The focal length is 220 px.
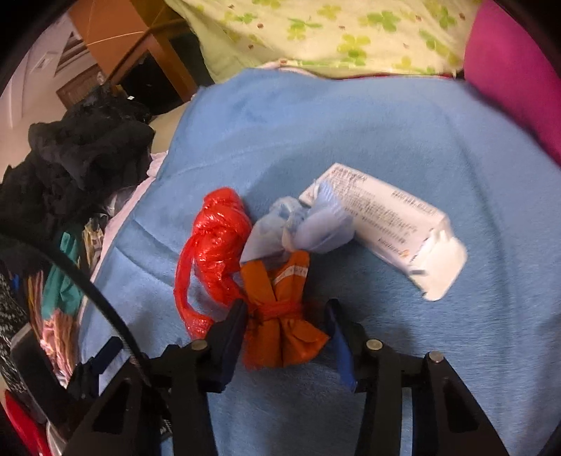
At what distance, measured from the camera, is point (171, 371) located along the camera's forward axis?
0.063 metres

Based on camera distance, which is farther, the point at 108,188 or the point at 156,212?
the point at 108,188

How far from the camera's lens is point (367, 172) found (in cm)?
17.4

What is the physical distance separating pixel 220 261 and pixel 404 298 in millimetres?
128

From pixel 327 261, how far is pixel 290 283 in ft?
0.115

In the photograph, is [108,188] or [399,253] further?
[108,188]

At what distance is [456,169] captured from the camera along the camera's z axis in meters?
0.135

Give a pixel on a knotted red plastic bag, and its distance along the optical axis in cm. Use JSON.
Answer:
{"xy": [214, 246], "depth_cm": 15.3}

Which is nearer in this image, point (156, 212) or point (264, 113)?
point (156, 212)

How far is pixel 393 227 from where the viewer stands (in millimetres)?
108

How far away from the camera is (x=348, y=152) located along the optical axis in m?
0.198

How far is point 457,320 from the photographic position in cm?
8.8

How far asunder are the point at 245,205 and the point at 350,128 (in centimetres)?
15.8

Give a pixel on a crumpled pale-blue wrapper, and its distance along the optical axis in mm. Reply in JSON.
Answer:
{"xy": [309, 228], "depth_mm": 118}

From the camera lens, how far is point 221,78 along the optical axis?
2.197 feet

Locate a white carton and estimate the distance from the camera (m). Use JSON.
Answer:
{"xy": [389, 221], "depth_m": 0.111}

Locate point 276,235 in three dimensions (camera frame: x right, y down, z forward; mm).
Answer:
(-5, -7, 137)

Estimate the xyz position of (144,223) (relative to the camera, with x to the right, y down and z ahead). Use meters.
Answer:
(-0.223, -0.037, 0.293)

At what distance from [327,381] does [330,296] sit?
5.3 cm

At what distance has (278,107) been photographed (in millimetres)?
336

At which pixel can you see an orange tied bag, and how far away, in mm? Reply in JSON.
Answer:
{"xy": [281, 316], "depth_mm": 115}
